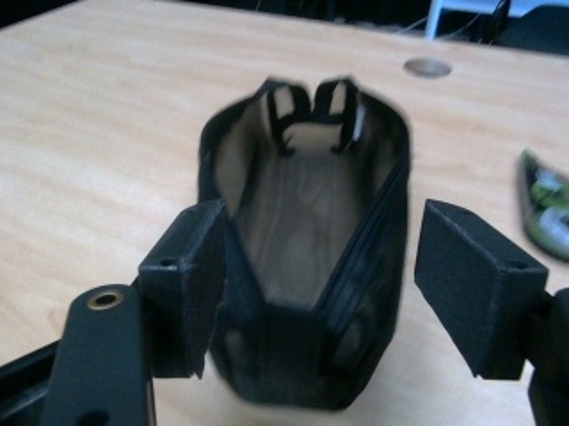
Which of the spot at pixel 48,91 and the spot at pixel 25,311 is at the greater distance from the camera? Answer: spot at pixel 48,91
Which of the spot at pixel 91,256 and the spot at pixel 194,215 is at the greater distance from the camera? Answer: spot at pixel 91,256
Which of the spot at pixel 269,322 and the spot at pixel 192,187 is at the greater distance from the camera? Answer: spot at pixel 192,187
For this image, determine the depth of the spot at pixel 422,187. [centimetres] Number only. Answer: 27.4
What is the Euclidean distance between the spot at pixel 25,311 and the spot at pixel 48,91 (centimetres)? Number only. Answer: 27.9
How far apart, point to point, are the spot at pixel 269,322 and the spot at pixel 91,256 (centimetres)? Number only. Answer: 17.9
